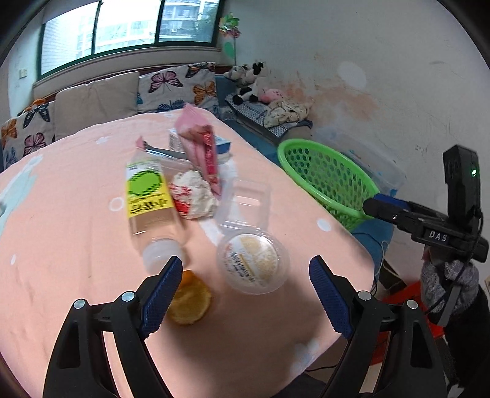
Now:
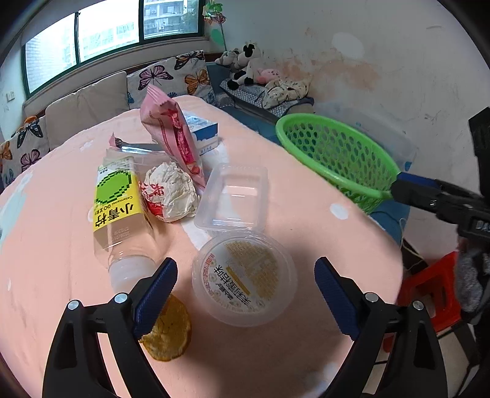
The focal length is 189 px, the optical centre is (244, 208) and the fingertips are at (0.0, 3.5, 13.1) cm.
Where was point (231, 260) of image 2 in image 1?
[243, 249]
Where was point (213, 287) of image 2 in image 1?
[229, 266]
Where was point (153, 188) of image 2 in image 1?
[183, 189]
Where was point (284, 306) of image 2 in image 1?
[279, 285]
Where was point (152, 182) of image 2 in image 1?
[181, 184]
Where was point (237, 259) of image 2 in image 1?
[247, 249]
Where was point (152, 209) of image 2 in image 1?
[177, 206]
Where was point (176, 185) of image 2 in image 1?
[201, 189]
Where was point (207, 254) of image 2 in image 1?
[226, 242]
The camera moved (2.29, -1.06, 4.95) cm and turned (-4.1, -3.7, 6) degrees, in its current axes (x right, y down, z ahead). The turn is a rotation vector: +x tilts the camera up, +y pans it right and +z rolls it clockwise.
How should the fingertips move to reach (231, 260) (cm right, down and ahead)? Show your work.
Match in image 1: (243, 249)
Lens distortion: small
With the camera's turn undone = (243, 249) rotated by (4.1, 3.7, -6) degrees = (259, 234)
Parallax in x = 259 - 231 = 28 px
Pixels from centre = 259 - 244 = 15 px
Depth = (focal length * move right - pixels from centre * move ahead) / parallax = (189 * 2.29 - 15 * 4.95) / 28 = (432.81 - 74.25) / 28 = 358.56 / 28 = 12.8 cm
Right of the camera = (x - centre x) * depth / focal length = (231 - 244) * 12.8 / 189 = -0.9 cm
Down from the camera = (y - centre y) * depth / focal length = (260 - 208) * 12.8 / 189 = 3.5 cm
From the fingertips = (right, down, depth) - fingertips = (-0.9, 3.5, 12.8) - (0.0, 3.5, 13.1) = (-0.9, 0.0, -0.3) cm
Is that point where the fingertips would close? yes
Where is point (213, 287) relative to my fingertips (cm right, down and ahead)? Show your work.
Match in image 1: (229, 266)
Lens distortion: small
With the camera's turn undone = (229, 266) rotated by (4.1, 3.7, -6) degrees = (247, 252)
Parallax in y = 252 - 287 = -35 px
Pixels from centre = 252 - 208 = 44 px
Depth = (focal length * move down - pixels from centre * move ahead) / parallax = (189 * (-1.06) - 44 * 4.95) / (-35) = (-200.34 - 217.8) / (-35) = -418.14 / (-35) = 11.9 cm
Right of the camera: about -2.1 cm
Down from the camera: about 5.3 cm
From the fingertips = (right, down, depth) - fingertips = (-2.1, 5.3, 11.9) - (0.0, 3.5, 13.1) = (-2.1, 1.8, -1.2) cm
Is that point where the fingertips would close? maybe
